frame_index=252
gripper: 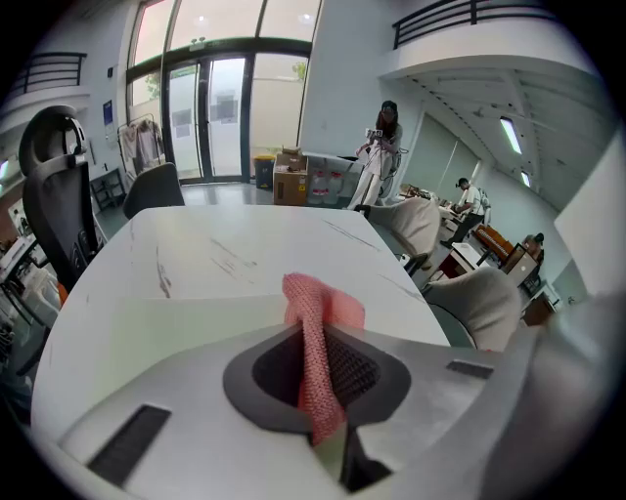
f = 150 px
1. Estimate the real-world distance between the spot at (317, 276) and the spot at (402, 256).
69.2 inches
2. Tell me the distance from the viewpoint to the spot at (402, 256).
62.8 inches
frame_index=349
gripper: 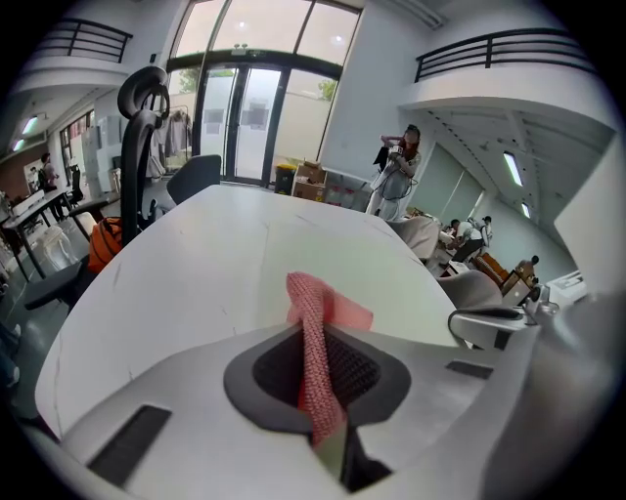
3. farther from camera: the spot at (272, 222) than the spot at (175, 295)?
Yes
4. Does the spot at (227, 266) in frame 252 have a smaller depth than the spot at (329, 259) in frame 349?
Yes
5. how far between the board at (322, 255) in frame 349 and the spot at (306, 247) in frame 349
1.4 inches
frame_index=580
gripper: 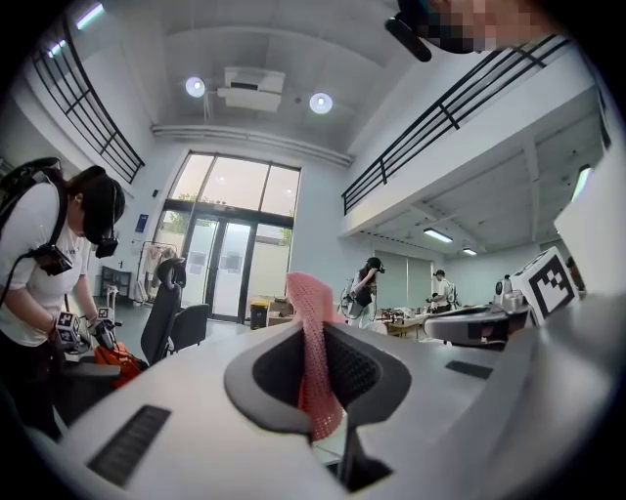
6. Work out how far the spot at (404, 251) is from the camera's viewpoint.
167.1 inches
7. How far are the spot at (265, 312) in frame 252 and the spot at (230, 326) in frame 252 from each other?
1.8 inches
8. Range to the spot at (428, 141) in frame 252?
87.2 inches
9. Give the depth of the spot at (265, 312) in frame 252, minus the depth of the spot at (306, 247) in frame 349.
-4.9 inches
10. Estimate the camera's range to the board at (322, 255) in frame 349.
11.4 inches
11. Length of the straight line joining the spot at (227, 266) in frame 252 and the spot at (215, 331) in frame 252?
4.0 inches
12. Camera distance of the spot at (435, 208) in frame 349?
126.6 inches
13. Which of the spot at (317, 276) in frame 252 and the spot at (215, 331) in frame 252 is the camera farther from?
The spot at (317, 276) in frame 252
